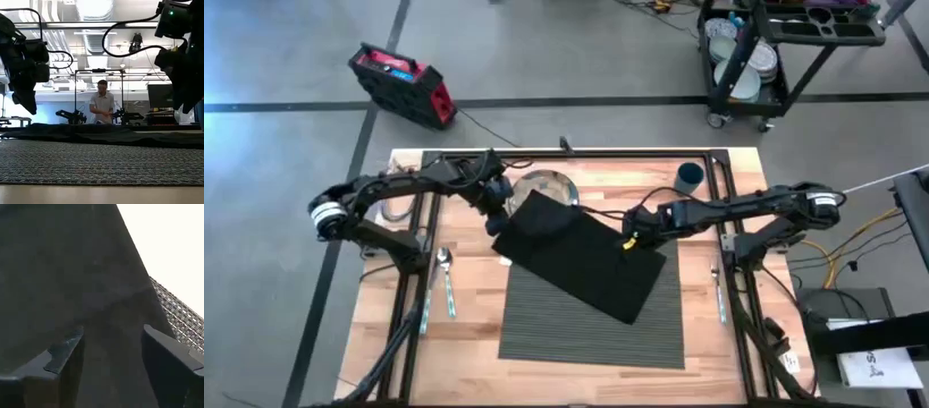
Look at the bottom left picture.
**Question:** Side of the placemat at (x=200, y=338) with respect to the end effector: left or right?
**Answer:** Right.

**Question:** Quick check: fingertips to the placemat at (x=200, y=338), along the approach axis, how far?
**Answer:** 39 mm.

